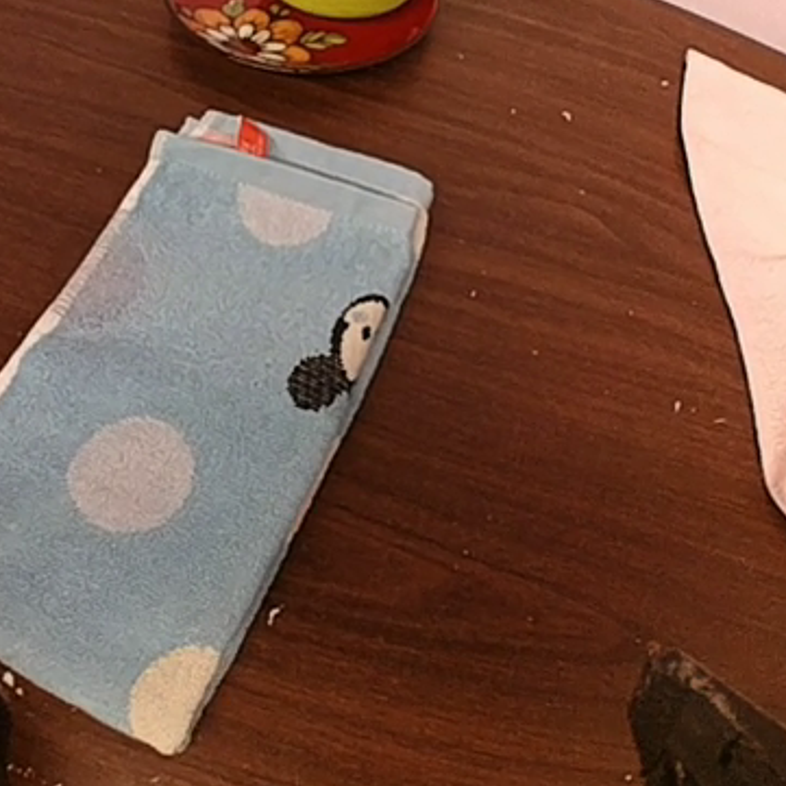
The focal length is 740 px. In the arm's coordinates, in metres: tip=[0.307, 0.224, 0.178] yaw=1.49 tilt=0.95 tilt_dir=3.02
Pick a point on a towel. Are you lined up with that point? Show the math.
Towel: at (123, 490)
Spot straight below the gripper: (298, 712)
Error right in the picture ≈ -0.064 m
Error up in the picture ≈ 0.079 m
Picture right, in the arm's axes = (cos(yaw), sin(yaw)) = (cos(1.49), sin(1.49)) = (0.081, 0.997)
Picture up, in the arm's axes = (-sin(yaw), cos(yaw)) = (-0.997, 0.081)
Move = error right × picture right + error up × picture up = -0.064 × (0.081, 0.997) + 0.079 × (-0.997, 0.081) = (-0.084, -0.057) m
New position = tip + move = (0.307, 0.224) + (-0.084, -0.057) = (0.223, 0.167) m
Distance to move = √((-0.084)² + (-0.057)²) = 0.102 m
Lined up (within 0.02 m)? 0.102 ≥ 0.02, so no
